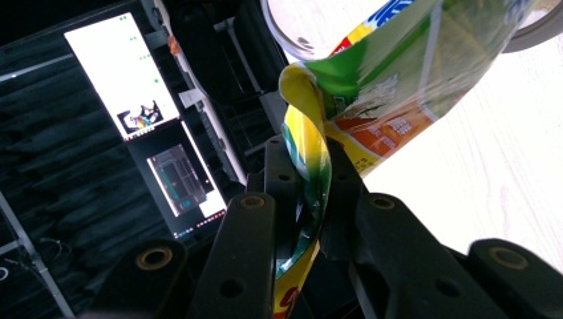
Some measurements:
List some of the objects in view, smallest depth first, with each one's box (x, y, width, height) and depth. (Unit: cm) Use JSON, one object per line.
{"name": "computer monitor", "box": [65, 13, 114, 128], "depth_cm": 151.6}
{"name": "computer monitor", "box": [127, 120, 99, 122], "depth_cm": 164.9}

